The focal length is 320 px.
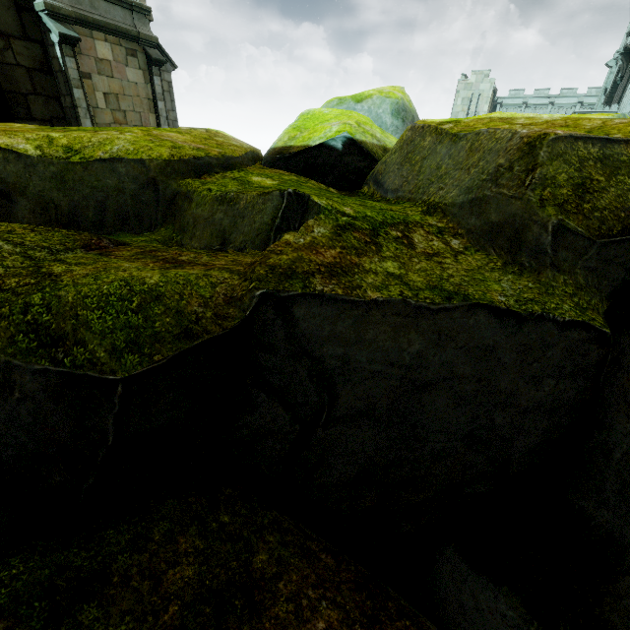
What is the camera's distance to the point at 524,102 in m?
51.4

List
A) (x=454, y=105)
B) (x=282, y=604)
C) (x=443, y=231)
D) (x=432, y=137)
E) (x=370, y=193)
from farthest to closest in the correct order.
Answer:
(x=454, y=105), (x=370, y=193), (x=432, y=137), (x=443, y=231), (x=282, y=604)

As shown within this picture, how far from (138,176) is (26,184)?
28.3 inches

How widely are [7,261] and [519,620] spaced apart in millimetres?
2781

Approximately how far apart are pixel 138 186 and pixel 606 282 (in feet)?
9.83

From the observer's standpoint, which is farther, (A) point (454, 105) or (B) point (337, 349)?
(A) point (454, 105)

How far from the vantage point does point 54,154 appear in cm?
232

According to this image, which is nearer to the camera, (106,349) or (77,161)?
(106,349)

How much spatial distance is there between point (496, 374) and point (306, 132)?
3.40 metres

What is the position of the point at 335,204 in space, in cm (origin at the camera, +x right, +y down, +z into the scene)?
(12, -67, 191)

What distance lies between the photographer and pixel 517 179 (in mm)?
1594

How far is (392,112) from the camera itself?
21.5ft

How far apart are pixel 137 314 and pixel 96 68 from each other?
1743cm

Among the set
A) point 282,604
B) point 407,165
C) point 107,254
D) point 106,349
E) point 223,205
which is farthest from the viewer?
point 407,165

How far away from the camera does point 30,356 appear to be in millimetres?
1022

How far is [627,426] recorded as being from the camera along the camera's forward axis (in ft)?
4.70

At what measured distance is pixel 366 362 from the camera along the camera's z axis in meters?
1.41

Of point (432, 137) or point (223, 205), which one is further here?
point (432, 137)

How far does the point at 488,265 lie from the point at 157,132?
10.8 feet

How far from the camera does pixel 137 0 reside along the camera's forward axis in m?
13.6

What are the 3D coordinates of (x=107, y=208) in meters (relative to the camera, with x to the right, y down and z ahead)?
(-1.56, -0.81, 2.38)

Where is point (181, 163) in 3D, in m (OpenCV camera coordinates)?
(-1.08, -1.23, 2.56)

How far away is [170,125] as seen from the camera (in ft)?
52.5
